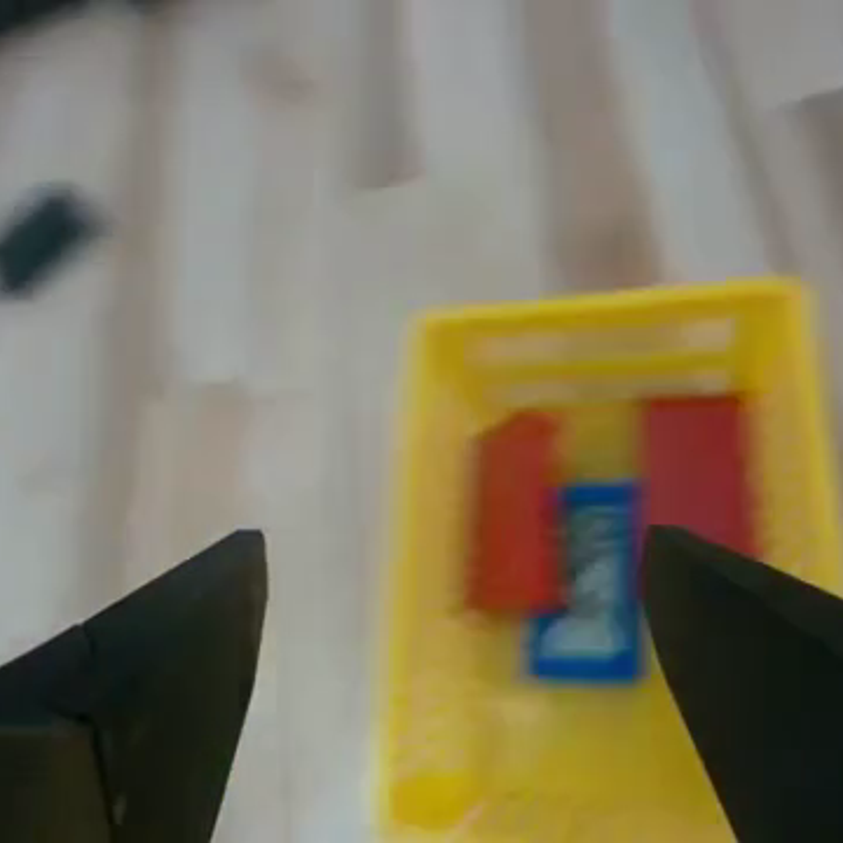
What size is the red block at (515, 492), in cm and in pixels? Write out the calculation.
Real span ≈ 6.0 cm
Opposite edges: (515, 415), (515, 612)
Span in pixels = 612 - 415 = 197 px
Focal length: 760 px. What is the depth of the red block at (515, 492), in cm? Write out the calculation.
Distance = focal length × real span / span in pixels = 760 × 6.0 / 197 = 23.1 cm
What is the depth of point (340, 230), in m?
0.338
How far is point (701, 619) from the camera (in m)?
0.089
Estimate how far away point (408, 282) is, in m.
0.316
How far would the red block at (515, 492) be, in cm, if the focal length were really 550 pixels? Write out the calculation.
Distance = focal length × real span / span in pixels = 550 × 6.0 / 197 = 16.8 cm
